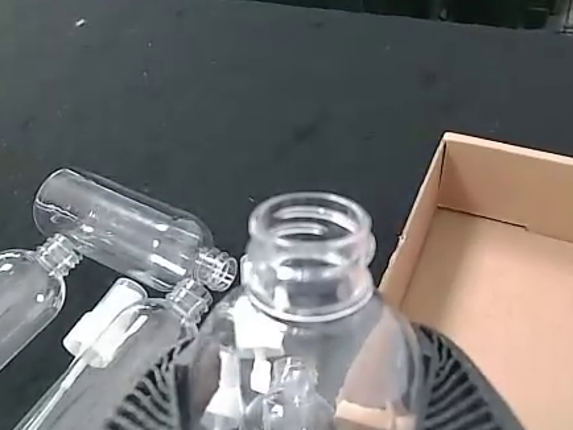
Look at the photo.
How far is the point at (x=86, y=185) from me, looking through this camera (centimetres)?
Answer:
30.6 cm
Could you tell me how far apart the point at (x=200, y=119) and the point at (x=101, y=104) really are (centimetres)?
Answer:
6.7 cm
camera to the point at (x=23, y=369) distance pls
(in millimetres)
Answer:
285 mm
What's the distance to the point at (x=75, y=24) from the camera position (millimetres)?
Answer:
445 mm
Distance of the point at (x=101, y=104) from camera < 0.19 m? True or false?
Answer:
false
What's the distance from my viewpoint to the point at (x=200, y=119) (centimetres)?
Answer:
36.7 cm
